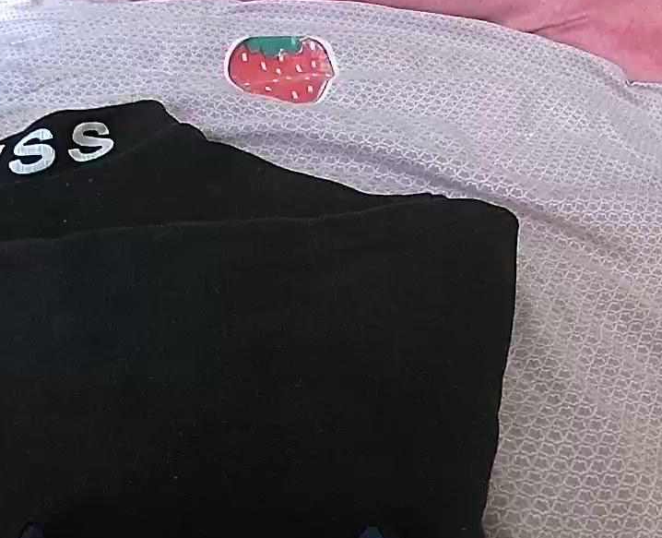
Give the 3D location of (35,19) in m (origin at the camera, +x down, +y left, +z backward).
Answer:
(-0.203, 0.207, -0.361)

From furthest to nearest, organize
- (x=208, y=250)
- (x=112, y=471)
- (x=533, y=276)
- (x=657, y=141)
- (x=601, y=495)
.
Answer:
(x=657, y=141) → (x=533, y=276) → (x=208, y=250) → (x=601, y=495) → (x=112, y=471)

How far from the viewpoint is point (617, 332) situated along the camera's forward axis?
18.4 centimetres

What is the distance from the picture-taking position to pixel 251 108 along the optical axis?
0.849 ft

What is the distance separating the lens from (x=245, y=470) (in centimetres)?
11.3

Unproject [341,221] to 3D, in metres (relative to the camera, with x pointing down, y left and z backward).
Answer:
(-0.015, -0.004, -0.176)

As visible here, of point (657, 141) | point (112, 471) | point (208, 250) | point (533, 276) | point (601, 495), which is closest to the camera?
point (112, 471)

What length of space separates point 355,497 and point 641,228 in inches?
7.74

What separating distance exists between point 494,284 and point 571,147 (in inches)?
6.20

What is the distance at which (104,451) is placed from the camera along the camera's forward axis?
112 mm

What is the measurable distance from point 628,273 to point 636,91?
0.908 feet

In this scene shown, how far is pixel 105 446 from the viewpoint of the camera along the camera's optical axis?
0.11 meters

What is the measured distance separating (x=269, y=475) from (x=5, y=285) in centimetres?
10.0

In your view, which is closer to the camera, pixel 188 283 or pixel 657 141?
pixel 188 283

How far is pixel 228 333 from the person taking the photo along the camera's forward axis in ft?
0.46

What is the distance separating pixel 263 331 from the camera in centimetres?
14.0

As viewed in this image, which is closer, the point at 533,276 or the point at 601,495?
the point at 601,495

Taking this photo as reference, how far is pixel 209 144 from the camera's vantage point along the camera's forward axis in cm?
21.7

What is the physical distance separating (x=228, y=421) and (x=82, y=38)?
0.31 metres

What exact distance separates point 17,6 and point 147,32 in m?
0.16

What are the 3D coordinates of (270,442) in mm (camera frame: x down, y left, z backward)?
(37, 13, -118)

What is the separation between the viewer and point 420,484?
0.12 m
